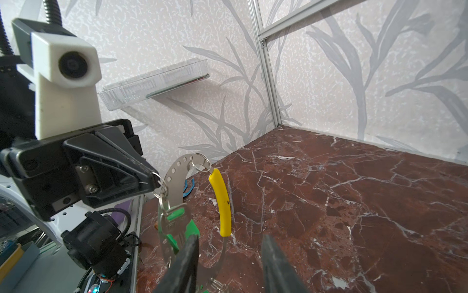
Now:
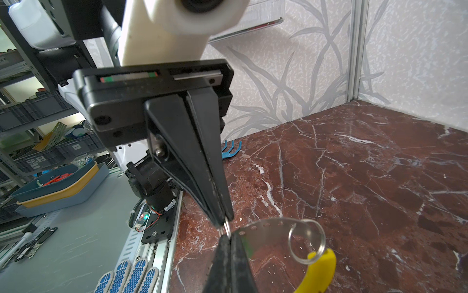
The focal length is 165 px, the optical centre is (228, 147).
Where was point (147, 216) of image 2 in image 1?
[96, 289]
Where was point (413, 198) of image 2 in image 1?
[322, 195]
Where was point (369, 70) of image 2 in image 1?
[282, 103]
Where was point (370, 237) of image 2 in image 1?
[299, 234]
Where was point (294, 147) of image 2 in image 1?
[239, 173]
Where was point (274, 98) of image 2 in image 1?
[218, 133]
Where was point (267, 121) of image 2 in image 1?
[216, 155]
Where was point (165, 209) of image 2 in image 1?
[118, 273]
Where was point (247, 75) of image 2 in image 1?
[190, 118]
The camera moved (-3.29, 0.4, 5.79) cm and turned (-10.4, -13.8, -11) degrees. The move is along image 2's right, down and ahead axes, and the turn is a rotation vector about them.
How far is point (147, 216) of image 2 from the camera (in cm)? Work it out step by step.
Same point in image 1: (96, 289)
Lens distortion: small, but non-square pixels can throw off triangulation
Depth: about 43.6 cm
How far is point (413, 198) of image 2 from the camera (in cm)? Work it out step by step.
Same point in image 1: (322, 195)
Lens distortion: small
With the camera's turn undone = (322, 195) rotated by (10.4, 13.8, 11) degrees = (367, 193)
Shift in x = 367 - 413 = -46 px
Pixels from centre = 367 - 228 = 139 px
Depth = (focal length * move right - pixels from centre * move ahead) / shift = (165 * (-3.29) - 139 * 5.79) / (-46) = (-542.85 - 804.81) / (-46) = -1347.66 / (-46) = 29.3 cm
